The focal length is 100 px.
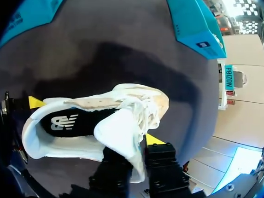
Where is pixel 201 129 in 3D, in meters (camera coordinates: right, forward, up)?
(0.409, 0.452, -0.184)

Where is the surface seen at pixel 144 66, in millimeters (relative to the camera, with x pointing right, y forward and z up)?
(33, 240, 84)

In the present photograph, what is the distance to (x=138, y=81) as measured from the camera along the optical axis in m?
0.237

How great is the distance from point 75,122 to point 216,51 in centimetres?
58.5

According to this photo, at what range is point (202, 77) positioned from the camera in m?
0.397

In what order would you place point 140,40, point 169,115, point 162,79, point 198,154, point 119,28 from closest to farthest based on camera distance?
point 119,28 < point 140,40 < point 162,79 < point 169,115 < point 198,154

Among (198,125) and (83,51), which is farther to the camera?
(198,125)

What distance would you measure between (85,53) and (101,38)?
50 mm

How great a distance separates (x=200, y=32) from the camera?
19.5 cm

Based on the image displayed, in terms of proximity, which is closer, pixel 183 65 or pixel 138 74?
pixel 138 74

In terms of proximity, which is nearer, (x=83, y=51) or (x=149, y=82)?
(x=83, y=51)

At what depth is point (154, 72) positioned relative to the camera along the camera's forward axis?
10.04 inches

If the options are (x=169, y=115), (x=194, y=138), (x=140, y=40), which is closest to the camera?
(x=140, y=40)

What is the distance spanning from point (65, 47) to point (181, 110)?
40.0 centimetres

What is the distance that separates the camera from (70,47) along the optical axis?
15.5 cm

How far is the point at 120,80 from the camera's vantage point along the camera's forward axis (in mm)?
217

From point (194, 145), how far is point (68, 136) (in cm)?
61.1

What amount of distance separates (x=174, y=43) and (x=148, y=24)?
116 millimetres

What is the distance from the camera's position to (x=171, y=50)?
0.279m

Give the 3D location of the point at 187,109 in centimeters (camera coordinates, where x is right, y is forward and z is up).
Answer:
(22.4, 34.7, -4.3)

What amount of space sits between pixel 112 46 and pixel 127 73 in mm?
74

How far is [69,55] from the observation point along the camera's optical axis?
0.158 metres

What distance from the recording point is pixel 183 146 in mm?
375
